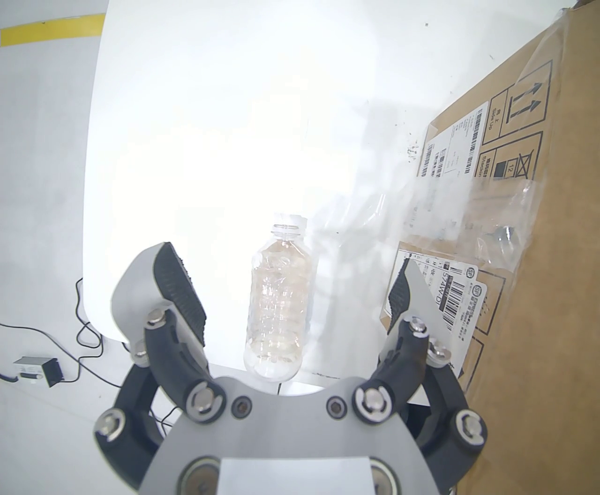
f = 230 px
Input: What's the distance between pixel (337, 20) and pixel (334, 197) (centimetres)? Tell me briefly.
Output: 19.3 centimeters
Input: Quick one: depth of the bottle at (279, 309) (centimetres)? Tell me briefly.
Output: Roughly 26.4 centimeters.
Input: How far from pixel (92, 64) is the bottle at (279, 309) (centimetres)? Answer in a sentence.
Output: I get 141.9 centimeters.
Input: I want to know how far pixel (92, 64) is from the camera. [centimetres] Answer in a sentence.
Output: It's 90.5 centimeters away.
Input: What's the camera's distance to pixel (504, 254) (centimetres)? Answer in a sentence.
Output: I'd say 11.6 centimeters.
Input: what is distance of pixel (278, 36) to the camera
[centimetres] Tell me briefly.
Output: Roughly 23.6 centimeters from the viewpoint.
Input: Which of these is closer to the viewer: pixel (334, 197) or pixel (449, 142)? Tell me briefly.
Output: Pixel (449, 142), it seems.
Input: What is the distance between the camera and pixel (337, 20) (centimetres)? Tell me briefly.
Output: Roughly 22.9 centimeters from the viewpoint.
